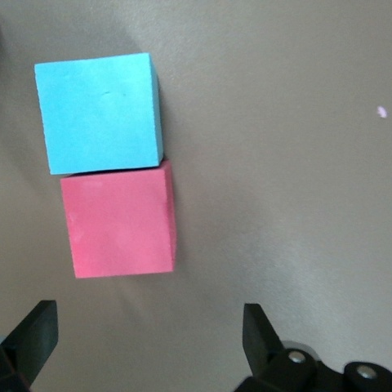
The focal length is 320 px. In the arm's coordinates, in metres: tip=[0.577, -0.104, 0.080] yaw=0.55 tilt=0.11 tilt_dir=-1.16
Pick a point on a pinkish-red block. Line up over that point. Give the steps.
Pinkish-red block: pixel (121, 220)
Spot straight below the gripper: (159, 257)
Gap right in the picture ≈ -0.018 m
Gap up in the picture ≈ 0.046 m
Picture right, in the arm's axes = (cos(yaw), sin(yaw)) = (cos(0.55), sin(0.55)) = (0.853, 0.523)
Picture up, in the arm's axes = (-sin(yaw), cos(yaw)) = (-0.523, 0.853)
Move = gap right × picture right + gap up × picture up = -0.018 × (0.853, 0.523) + 0.046 × (-0.523, 0.853) = (-0.039, 0.030) m
New position = tip + move = (0.577, -0.104) + (-0.039, 0.030) = (0.538, -0.074) m
Length of the move = √((-0.039)² + 0.030²) = 0.049 m
Lined up already (within 0.02 m)? 0.049 ≥ 0.02, so no
